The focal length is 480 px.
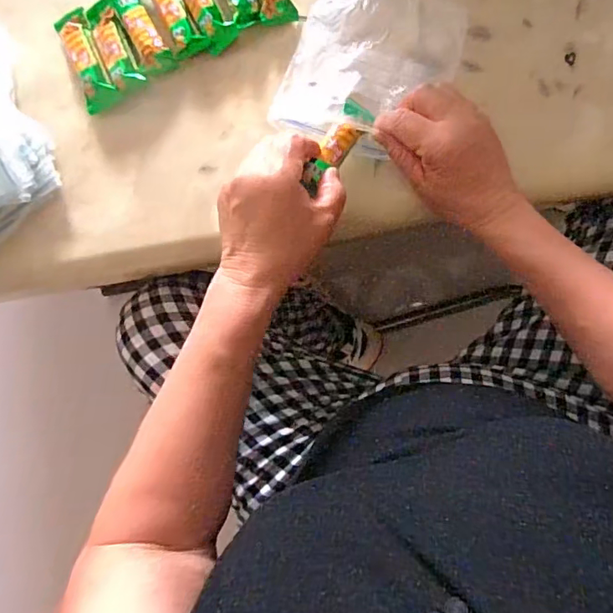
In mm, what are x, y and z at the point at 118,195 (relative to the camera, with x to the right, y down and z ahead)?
(-160, -100, 436)

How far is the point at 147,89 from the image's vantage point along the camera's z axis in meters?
0.41

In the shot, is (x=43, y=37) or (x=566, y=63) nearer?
(x=566, y=63)

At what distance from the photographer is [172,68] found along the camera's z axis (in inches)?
16.04

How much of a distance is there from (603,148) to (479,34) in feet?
0.49

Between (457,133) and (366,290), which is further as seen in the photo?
(366,290)

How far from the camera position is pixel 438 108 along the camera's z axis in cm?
31.9

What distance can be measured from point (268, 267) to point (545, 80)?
27.7 centimetres

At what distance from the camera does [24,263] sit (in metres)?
0.46

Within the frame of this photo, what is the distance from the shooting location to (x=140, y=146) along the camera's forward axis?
42.8 cm

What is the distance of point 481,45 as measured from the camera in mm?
362

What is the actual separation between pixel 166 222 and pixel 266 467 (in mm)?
241

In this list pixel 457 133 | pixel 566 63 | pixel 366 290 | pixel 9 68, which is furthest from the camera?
pixel 366 290

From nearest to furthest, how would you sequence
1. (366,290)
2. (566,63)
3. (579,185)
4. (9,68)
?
(566,63) → (579,185) → (9,68) → (366,290)

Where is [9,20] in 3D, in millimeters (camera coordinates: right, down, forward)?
(-262, -258, 440)

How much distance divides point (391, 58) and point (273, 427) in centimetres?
35.0

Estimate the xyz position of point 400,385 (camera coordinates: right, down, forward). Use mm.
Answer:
(87, 69, 441)

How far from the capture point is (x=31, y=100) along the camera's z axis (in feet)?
1.44

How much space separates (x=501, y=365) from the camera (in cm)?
45.6

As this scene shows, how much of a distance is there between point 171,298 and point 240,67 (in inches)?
8.71

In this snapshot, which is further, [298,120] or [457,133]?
[298,120]

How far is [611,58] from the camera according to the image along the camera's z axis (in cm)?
34.9

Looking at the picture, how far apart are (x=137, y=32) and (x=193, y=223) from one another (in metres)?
0.17
